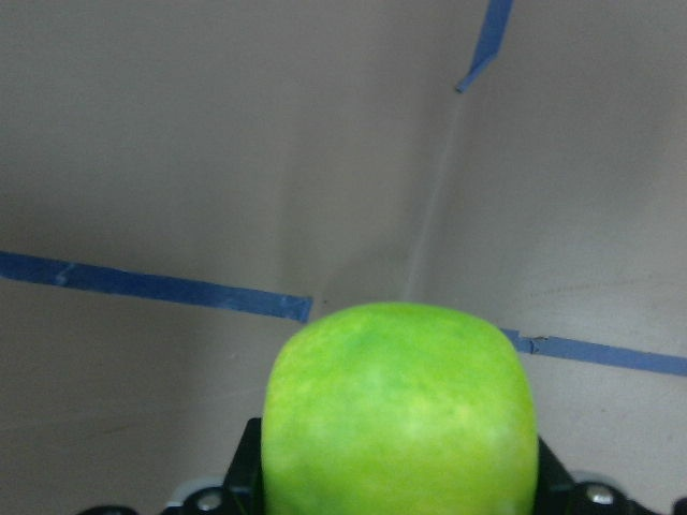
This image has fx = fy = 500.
Determine, in the wrist camera frame, whether the TCP must shift up or down to point straight at the green apple. Tell me briefly. -> The gripper should go up.
Camera-to-green apple range? Tell me briefly. -> 0.125 meters from the camera.
